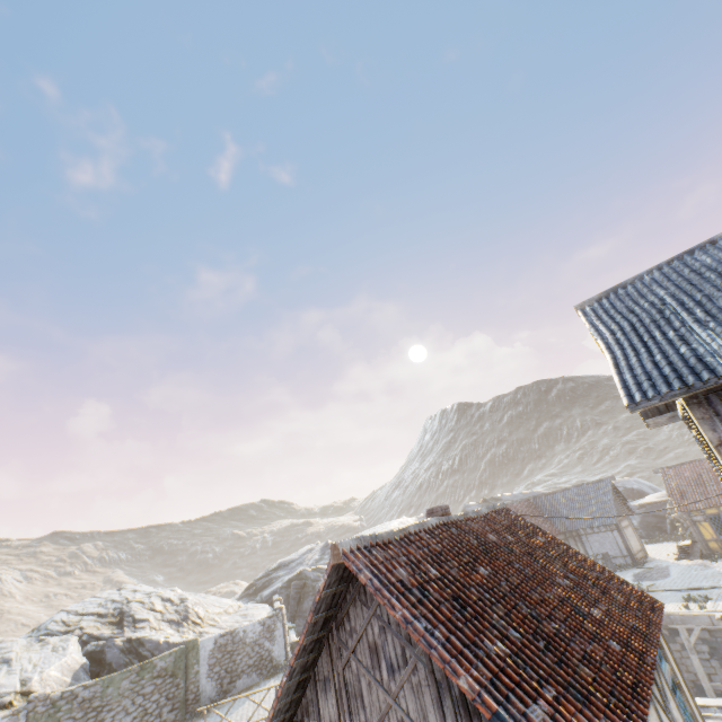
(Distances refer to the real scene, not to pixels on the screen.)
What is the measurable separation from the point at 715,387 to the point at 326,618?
7696 millimetres

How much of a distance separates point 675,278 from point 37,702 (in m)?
26.5

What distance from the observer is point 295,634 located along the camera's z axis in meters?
26.5

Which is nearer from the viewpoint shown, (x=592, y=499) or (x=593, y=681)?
(x=593, y=681)

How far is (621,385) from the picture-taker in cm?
643

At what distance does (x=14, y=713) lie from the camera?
14.3 metres

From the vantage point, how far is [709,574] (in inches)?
806

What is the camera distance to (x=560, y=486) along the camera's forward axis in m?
73.1

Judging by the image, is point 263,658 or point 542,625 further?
point 263,658

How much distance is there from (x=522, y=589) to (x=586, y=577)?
3020 millimetres

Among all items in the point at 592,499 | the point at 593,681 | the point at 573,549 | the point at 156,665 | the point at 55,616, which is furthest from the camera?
the point at 592,499

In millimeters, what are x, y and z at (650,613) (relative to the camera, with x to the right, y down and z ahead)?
(6607, 5757, 8242)

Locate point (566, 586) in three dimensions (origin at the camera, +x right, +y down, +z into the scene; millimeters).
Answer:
(4562, 4988, 8000)

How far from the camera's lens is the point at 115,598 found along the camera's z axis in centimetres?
2784

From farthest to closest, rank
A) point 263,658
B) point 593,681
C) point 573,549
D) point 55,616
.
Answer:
point 55,616 → point 263,658 → point 573,549 → point 593,681

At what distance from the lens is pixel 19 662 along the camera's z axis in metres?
17.2

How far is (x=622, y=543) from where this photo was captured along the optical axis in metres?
27.1

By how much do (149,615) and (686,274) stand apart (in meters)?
34.2

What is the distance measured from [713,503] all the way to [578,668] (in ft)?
89.4

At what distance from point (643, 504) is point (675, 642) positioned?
2612 cm

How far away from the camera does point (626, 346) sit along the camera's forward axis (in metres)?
7.16

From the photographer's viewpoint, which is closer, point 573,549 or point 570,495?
point 573,549

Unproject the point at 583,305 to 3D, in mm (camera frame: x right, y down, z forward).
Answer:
(5598, -1403, 9070)
